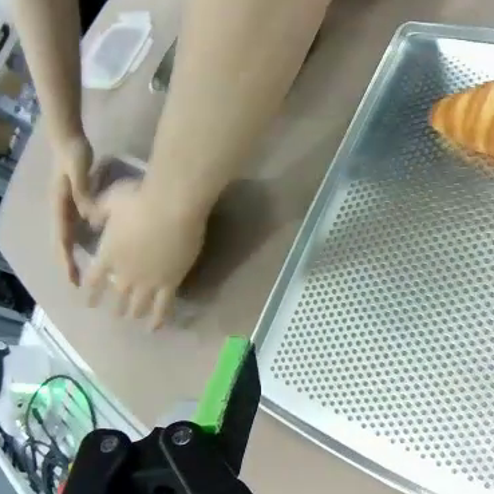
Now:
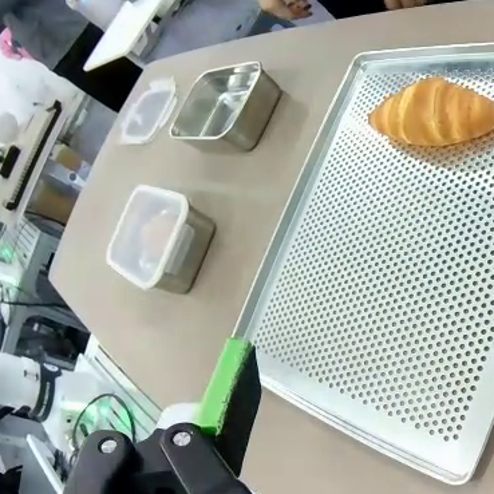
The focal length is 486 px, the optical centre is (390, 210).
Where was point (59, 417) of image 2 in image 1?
[9, 401]
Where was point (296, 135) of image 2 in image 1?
[319, 112]
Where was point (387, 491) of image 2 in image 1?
out of view
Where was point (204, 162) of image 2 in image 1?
hidden
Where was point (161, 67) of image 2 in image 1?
out of view
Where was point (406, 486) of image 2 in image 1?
out of view
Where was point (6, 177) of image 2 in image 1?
out of view
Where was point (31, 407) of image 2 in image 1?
out of view
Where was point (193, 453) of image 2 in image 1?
on the gripper
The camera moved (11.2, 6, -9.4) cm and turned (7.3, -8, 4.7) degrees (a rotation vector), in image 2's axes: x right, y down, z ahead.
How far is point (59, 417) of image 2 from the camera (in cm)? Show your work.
Match in image 1: (9, 401)
Lens distortion: too large to triangulate
Depth ≈ 78.1 cm
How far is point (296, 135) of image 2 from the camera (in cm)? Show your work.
Match in image 1: (319, 112)
Lens distortion: small
With the camera's turn undone = (319, 112) rotated by (-7.3, 8, -4.7) degrees = (383, 179)
Disparity in x = 383 − 296 = 87 px
Pixels from centre = 383 − 390 = -7 px
Depth = (focal length × move right − pixels from centre × move ahead) / disparity = (486 × 11.2 − (-7) × (-9.4)) / 87 = (5443.2 − 65.8) / 87 = 5377.4 / 87 = 61.8 cm
